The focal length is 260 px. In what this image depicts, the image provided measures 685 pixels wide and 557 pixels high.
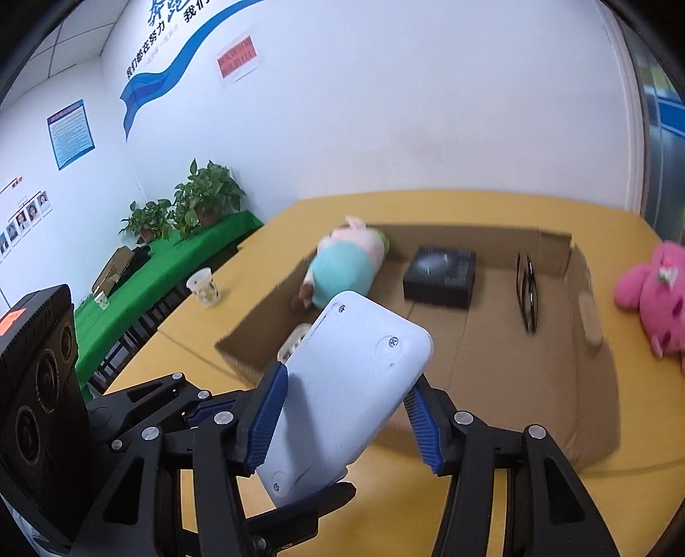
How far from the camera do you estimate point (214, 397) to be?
13.0 cm

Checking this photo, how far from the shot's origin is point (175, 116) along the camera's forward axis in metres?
1.004

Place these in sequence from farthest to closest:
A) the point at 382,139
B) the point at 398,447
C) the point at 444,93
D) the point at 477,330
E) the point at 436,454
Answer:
the point at 382,139 > the point at 444,93 > the point at 477,330 > the point at 398,447 > the point at 436,454

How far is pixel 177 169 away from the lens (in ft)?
4.221

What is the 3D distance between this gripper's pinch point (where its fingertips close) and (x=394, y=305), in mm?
288

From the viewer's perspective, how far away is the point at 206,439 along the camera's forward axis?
64mm

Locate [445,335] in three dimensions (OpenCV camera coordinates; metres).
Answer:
(0.138, 0.050, 0.333)

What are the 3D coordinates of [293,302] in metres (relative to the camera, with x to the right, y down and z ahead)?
(-0.073, 0.007, 0.390)

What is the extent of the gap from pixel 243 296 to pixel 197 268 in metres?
0.691

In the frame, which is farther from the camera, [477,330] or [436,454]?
[477,330]

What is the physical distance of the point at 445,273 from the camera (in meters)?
0.365

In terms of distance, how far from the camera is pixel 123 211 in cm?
155.3

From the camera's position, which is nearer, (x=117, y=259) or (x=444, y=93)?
(x=444, y=93)

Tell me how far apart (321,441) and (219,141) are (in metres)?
1.379

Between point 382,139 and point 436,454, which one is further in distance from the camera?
point 382,139

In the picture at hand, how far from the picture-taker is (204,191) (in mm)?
1037

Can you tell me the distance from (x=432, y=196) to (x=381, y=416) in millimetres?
797

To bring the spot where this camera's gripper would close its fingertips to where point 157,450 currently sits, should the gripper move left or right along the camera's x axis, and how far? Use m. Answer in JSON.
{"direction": "left", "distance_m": 0.058}

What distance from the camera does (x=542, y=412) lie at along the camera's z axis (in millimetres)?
205

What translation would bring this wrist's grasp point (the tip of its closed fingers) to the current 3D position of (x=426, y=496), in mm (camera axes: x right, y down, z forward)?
(79, 154, 61)

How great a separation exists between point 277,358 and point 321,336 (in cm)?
29.3

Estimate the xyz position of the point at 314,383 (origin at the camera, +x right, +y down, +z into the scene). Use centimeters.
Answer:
(-1.2, 3.8, 11.2)

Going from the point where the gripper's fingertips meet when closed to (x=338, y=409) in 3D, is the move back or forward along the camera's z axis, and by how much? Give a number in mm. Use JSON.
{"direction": "back", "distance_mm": 29}

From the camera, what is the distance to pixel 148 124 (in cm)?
111.1

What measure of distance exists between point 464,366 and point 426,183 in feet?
2.318

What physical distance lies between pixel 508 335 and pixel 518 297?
0.262 ft

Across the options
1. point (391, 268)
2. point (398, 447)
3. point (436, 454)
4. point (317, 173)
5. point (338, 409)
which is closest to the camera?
point (436, 454)
